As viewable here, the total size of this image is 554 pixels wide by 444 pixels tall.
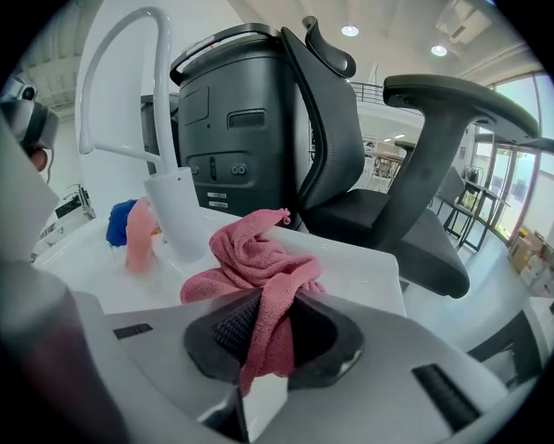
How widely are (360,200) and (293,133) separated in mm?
333

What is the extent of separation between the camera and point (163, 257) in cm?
16.3

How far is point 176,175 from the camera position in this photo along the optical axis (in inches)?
4.43

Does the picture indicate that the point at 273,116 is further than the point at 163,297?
Yes

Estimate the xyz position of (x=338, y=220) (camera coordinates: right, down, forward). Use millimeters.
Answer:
(149, -3, 305)

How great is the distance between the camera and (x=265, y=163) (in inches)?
15.65

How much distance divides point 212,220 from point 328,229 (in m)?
0.269

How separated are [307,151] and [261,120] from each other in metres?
0.203

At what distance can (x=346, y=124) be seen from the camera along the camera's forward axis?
0.374 metres

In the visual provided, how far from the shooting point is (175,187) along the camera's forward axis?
11.7cm

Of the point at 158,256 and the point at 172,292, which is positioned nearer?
the point at 172,292

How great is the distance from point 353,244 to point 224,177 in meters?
0.452

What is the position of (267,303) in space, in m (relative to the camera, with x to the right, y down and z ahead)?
(-0.007, 0.060, 0.088)

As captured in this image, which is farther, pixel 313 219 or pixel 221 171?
pixel 221 171

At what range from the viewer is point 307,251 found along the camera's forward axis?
0.148 meters

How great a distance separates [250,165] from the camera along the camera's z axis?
407 mm

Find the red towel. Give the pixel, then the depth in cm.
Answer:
(259, 259), 11.6 cm

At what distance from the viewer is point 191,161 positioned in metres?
0.471
